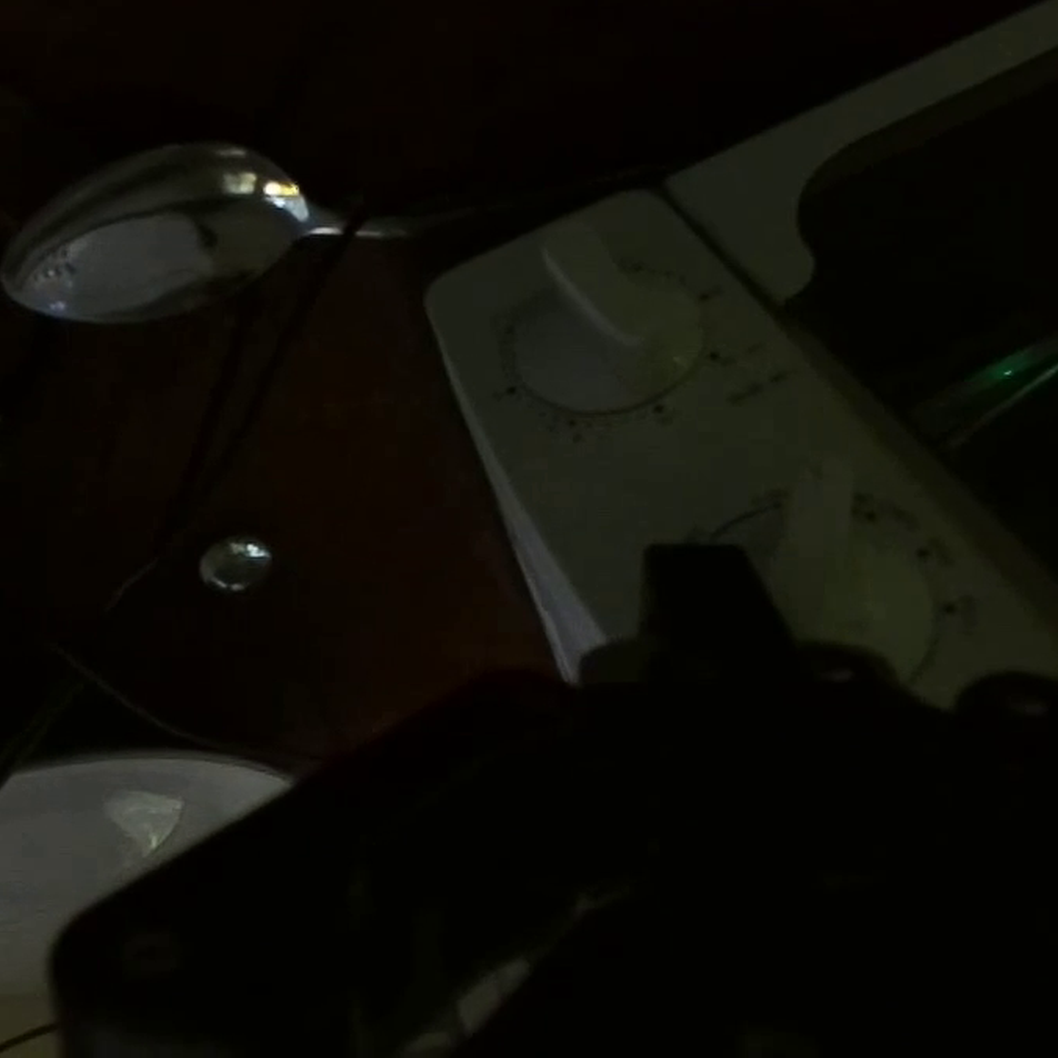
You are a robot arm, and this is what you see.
Question: Toward the pale dish at pixel (97, 856), does the spoon at pixel (152, 238) need to move up or down in the image?
Answer: down

Question: versus the spoon at pixel (152, 238), is the pale dish at pixel (97, 856) farther or closer in camera depth?
Answer: farther

